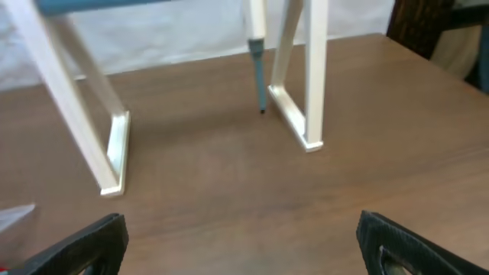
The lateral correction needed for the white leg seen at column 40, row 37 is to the left.
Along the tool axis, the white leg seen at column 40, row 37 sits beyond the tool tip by 168 millimeters.
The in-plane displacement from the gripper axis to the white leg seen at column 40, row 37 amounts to 189 millimeters to the left and 48 millimeters up.
